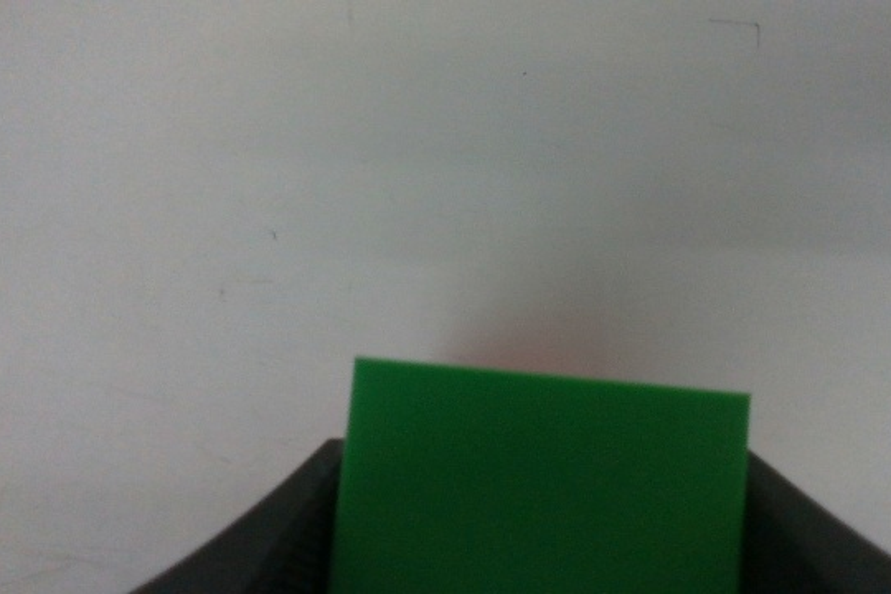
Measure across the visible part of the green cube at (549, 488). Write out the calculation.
Actual size: about 5.3 cm
Edge pixels: (342, 475), (744, 502)
Size in pixels = sqrt((744 - 342)^2 + (502 - 475)^2) = 403 px
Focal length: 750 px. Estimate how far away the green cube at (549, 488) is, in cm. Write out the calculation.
Distance from the camera = focal length * actual size / size in pixels = 750 * 5.3 / 403 = 9.9 cm
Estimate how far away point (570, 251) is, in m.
0.205
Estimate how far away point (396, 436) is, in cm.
9.8
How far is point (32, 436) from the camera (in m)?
0.195
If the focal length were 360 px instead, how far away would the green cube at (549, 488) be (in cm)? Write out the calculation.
Distance from the camera = focal length * actual size / size in pixels = 360 * 5.3 / 403 = 4.7 cm
